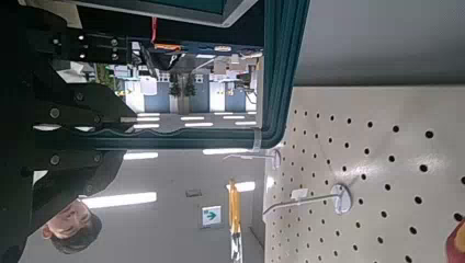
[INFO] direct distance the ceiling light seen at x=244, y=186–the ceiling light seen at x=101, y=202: 2.154 m.
